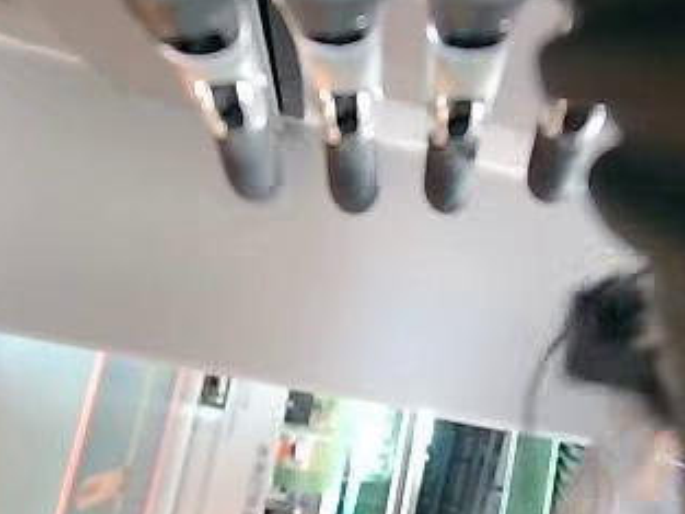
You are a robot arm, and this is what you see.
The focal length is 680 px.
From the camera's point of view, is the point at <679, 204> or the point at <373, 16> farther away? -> point at <373, 16>
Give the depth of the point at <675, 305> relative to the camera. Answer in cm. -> 7.8
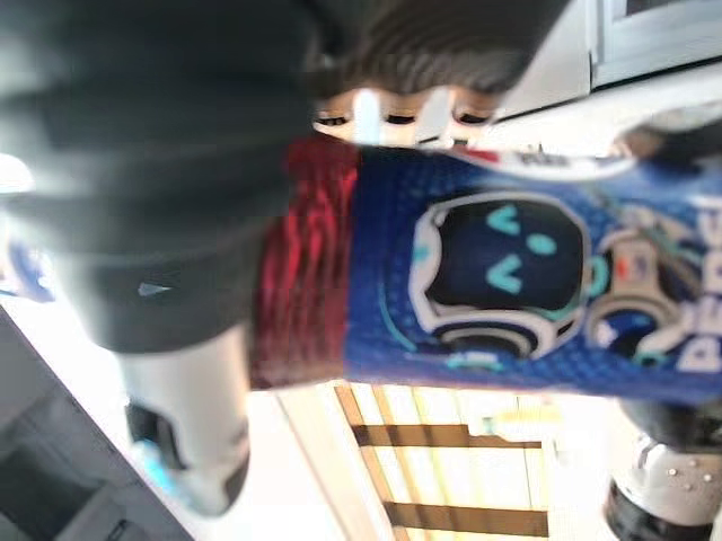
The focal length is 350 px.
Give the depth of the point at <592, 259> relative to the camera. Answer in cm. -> 7.5
